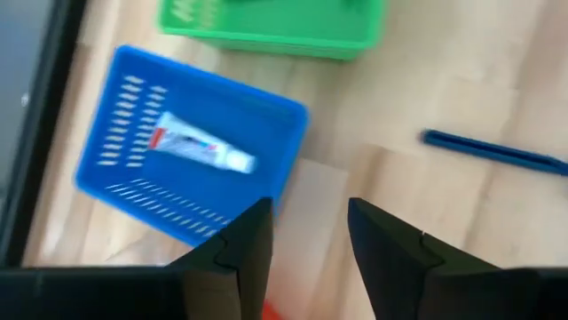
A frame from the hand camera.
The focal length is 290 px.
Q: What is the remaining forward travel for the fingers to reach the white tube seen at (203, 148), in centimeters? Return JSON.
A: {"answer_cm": 12.6}
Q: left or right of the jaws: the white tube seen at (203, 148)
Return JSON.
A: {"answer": "left"}
